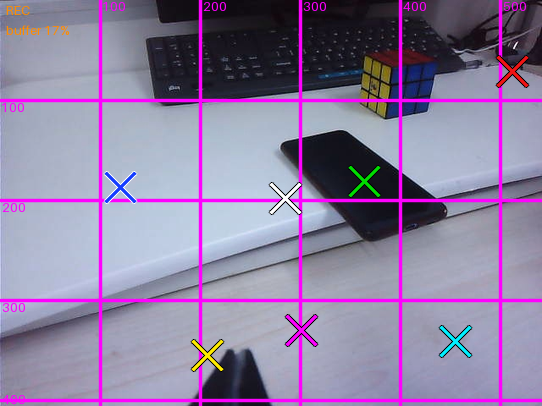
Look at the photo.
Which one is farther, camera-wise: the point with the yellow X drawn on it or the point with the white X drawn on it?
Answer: The point with the white X drawn on it.
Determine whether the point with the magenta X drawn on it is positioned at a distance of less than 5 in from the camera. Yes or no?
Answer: No.
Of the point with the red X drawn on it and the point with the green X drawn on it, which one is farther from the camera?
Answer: The point with the red X drawn on it.
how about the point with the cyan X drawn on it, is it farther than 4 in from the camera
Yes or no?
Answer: Yes.
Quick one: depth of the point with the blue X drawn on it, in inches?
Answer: About 13.0 in.
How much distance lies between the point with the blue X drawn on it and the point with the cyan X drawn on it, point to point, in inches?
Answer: About 11.3 in.
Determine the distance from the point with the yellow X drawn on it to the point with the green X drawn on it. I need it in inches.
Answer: About 7.0 in.
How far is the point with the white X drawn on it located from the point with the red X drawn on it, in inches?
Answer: About 18.0 in.
